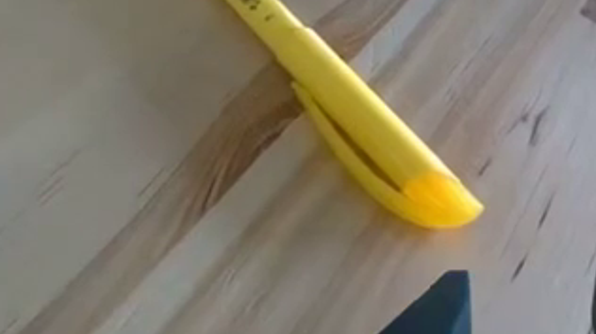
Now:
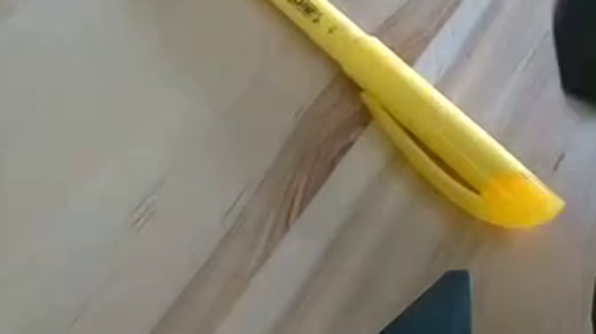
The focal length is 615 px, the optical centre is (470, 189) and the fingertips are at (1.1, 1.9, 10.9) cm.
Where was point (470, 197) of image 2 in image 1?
[392, 194]
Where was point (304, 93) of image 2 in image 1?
[235, 77]
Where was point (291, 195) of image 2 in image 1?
[211, 179]
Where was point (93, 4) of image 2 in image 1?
out of view
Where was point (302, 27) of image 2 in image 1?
[239, 12]
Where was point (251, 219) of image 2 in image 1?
[167, 199]
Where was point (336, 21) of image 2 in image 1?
[274, 10]
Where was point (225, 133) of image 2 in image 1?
[148, 110]
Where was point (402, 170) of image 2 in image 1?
[327, 163]
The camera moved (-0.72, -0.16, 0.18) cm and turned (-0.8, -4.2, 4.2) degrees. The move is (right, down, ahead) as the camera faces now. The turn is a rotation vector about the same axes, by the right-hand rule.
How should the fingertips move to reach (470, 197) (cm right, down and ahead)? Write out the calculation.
Match in image 1: (392, 194)
Lens distortion: small
Corrected for the turn = (392, 194) rotated by (0.8, 4.2, -4.2) degrees = (438, 189)
Parallax in x = 438 - 470 = -32 px
Pixels from centre = 438 - 470 = -32 px
Depth = (focal length * move right - pixels from centre * move ahead) / parallax = (615 * (-0.72) - (-32) * 0.18) / (-32) = (-442.8 - (-5.76)) / (-32) = -437.04 / (-32) = 13.7 cm
Right of the camera = (x - centre x) * depth / focal length = (470 - 470) * 13.7 / 615 = 0.0 cm
Down from the camera = (y - centre y) * depth / focal length = (197 - 189) * 13.7 / 615 = 0.2 cm
From the fingertips = (right, down, depth) - fingertips = (0.0, 0.2, 13.7) - (1.1, 1.9, 10.9) = (-1.1, -1.7, 2.8) cm
Is that point where the fingertips would close? no
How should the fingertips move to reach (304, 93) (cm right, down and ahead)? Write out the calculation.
Match in image 1: (235, 77)
Lens distortion: small
Corrected for the turn = (235, 77) rotated by (0.8, 4.2, -4.2) degrees = (277, 87)
Parallax in x = 277 - 304 = -27 px
Pixels from centre = 277 - 470 = -193 px
Depth = (focal length * move right - pixels from centre * move ahead) / parallax = (615 * (-0.72) - (-193) * 0.18) / (-27) = (-442.8 - (-34.74)) / (-27) = -408.06 / (-27) = 15.1 cm
Right of the camera = (x - centre x) * depth / focal length = (304 - 470) * 15.1 / 615 = -4.1 cm
Down from the camera = (y - centre y) * depth / focal length = (93 - 189) * 15.1 / 615 = -2.4 cm
From the fingertips = (right, down, depth) - fingertips = (-4.1, -2.4, 15.1) - (1.1, 1.9, 10.9) = (-5.2, -4.3, 4.2) cm
Is that point where the fingertips would close? no
